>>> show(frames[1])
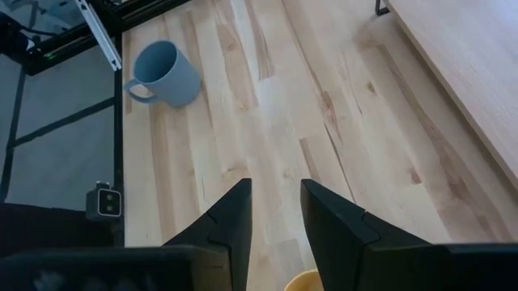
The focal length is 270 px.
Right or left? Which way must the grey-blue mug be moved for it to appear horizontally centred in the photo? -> Right.
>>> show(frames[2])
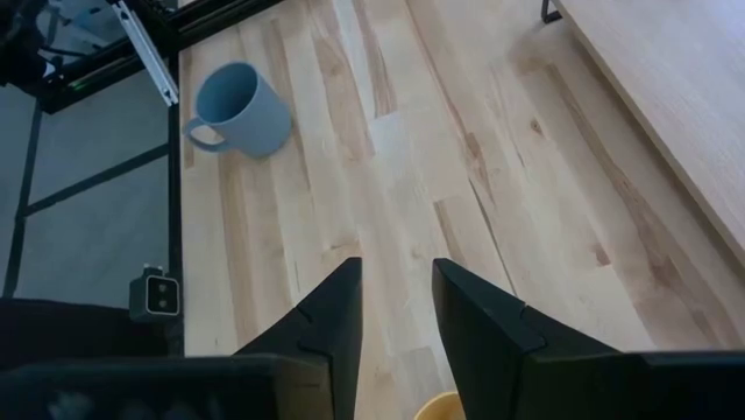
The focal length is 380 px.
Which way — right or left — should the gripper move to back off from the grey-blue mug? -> Right.
